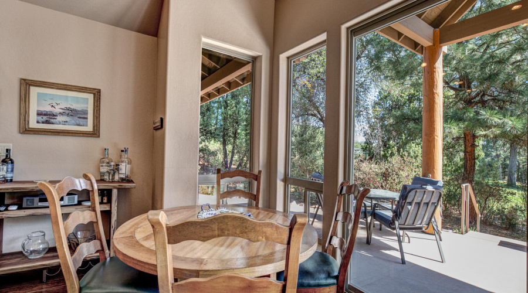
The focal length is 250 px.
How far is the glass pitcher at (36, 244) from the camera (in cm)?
220.9
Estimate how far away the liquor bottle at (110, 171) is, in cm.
264.5
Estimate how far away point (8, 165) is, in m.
2.219
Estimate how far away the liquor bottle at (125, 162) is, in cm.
271.1
